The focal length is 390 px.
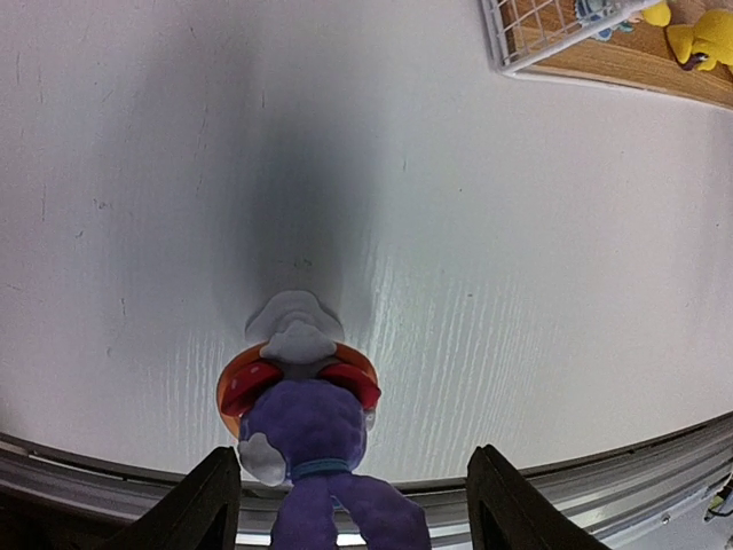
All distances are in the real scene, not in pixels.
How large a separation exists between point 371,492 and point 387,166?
12.0cm

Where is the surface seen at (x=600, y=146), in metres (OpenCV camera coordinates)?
(0.130, -0.065, 0.173)

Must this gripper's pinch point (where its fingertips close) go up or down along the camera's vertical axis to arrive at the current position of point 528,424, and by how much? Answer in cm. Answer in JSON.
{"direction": "down", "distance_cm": 3.5}

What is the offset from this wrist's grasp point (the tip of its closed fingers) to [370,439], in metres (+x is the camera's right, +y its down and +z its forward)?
(0.007, 0.029, 0.082)

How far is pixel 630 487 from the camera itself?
22.0cm

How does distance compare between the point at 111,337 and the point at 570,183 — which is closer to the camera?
the point at 111,337

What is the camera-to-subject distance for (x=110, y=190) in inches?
5.35

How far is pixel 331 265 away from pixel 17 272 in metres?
0.147

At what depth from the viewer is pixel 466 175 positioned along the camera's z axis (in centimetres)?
16.2

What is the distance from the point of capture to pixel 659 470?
22.7cm

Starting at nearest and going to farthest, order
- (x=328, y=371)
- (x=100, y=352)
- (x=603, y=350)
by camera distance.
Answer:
1. (x=328, y=371)
2. (x=100, y=352)
3. (x=603, y=350)

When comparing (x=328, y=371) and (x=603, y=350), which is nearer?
(x=328, y=371)

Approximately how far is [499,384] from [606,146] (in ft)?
0.458

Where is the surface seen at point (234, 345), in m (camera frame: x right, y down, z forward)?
(-0.051, 0.032, 0.156)

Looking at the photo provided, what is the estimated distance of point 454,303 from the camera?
171 millimetres

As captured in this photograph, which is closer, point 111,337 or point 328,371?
point 328,371

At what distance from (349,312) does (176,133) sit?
0.102 meters

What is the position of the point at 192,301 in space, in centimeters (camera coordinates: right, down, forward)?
(-6.7, 1.4, 15.0)

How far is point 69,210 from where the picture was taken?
0.437 feet

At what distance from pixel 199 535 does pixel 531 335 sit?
171mm

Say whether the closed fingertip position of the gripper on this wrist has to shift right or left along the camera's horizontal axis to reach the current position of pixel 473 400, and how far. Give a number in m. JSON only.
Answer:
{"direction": "right", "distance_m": 0.059}

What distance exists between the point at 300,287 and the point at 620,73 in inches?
7.76

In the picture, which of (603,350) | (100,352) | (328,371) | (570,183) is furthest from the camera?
(603,350)

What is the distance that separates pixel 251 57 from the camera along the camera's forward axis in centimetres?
13.8

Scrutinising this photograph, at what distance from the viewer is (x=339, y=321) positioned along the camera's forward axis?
16.3cm

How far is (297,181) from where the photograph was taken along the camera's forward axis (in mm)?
150

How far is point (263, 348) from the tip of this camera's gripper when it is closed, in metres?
0.043
